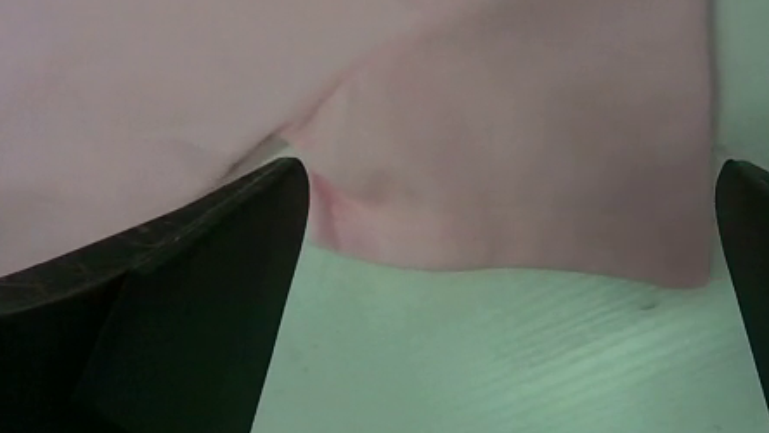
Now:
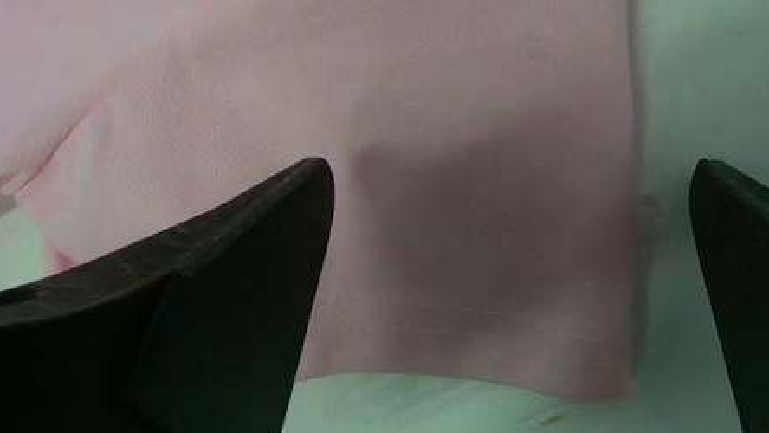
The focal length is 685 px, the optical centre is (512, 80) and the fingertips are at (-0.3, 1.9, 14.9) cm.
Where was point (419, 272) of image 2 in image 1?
[555, 200]
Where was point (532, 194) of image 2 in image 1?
[638, 146]
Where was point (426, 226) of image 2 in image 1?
[563, 166]
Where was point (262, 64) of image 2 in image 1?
[458, 54]
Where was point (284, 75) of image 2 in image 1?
[472, 61]
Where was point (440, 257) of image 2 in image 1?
[573, 187]
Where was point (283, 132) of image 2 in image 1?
[469, 101]
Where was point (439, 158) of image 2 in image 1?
[572, 120]
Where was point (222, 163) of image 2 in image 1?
[430, 120]
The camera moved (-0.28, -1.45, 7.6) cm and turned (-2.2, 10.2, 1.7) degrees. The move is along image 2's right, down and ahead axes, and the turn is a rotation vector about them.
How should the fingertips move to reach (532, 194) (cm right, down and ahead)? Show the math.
In image 1: (638, 146)
Lens distortion: small
With the camera's turn undone = (638, 146) rotated by (2.2, -10.2, -1.7) degrees = (516, 117)
Disparity in y = 117 - 194 = -77 px
Pixels from centre = 117 - 80 = 37 px
Depth = (focal length × move down - pixels from centre × move ahead) / disparity = (685 × (-1.45) - 37 × 7.6) / (-77) = (-993.25 - 281.2) / (-77) = -1274.45 / (-77) = 16.6 cm
Right of the camera = (x - centre x) × depth / focal length = (532 - 512) × 16.6 / 685 = 0.5 cm
Down from the camera = (y - centre y) × depth / focal length = (194 - 80) × 16.6 / 685 = 2.8 cm
Offset = (right, down, depth) - fingertips = (0.5, 2.8, 16.6) - (-0.3, 1.9, 14.9) = (0.8, 0.9, 1.7) cm
Would the fingertips close on that exact spot? maybe
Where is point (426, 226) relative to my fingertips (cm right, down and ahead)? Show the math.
In image 1: (563, 166)
Lens distortion: small
With the camera's turn undone = (563, 166) rotated by (2.2, -10.2, -1.7) degrees = (443, 140)
Disparity in y = 140 - 226 = -86 px
Pixels from centre = 140 - 80 = 60 px
Depth = (focal length × move down - pixels from centre × move ahead) / disparity = (685 × (-1.45) - 60 × 7.6) / (-86) = (-993.25 - 456) / (-86) = -1449.25 / (-86) = 16.9 cm
Right of the camera = (x - centre x) × depth / focal length = (426 - 512) × 16.9 / 685 = -2.1 cm
Down from the camera = (y - centre y) × depth / focal length = (226 - 80) × 16.9 / 685 = 3.6 cm
Offset = (right, down, depth) - fingertips = (-2.1, 3.6, 16.9) - (-0.3, 1.9, 14.9) = (-1.8, 1.7, 2.0) cm
Would the fingertips close on that exact spot? no
